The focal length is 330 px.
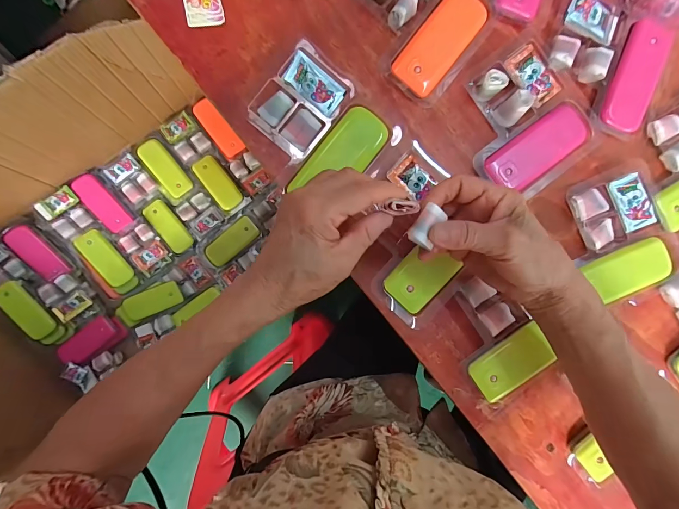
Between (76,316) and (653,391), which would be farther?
(76,316)

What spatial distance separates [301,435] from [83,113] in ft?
1.843

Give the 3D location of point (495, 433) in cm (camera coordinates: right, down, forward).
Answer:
(15.2, 17.4, 32.4)

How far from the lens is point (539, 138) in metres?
0.322

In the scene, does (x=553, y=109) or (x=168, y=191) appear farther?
(x=168, y=191)

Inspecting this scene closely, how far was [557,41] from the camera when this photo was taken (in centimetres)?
32.5

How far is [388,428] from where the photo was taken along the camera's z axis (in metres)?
0.318

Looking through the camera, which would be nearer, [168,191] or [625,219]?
[625,219]

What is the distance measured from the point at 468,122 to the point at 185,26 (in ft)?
0.910

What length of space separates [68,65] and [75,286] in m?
0.350

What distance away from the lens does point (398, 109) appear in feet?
1.050

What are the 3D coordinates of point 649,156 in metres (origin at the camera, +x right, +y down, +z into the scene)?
(0.319, -0.100, 0.341)

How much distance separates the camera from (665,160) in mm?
340

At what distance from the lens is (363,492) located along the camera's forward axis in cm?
21.0

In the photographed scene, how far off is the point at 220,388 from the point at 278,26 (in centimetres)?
88.9

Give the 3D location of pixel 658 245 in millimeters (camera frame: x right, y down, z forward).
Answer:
(313, -9, 327)

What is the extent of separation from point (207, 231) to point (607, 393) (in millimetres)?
597

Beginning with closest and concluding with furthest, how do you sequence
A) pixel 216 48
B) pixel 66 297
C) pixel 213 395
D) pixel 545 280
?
pixel 545 280
pixel 216 48
pixel 66 297
pixel 213 395

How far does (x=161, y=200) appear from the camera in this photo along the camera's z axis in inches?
24.30

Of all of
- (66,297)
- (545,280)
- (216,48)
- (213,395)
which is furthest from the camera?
(213,395)

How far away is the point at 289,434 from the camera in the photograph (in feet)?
1.200

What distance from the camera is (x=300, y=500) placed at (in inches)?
8.29

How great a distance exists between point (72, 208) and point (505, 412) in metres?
0.709
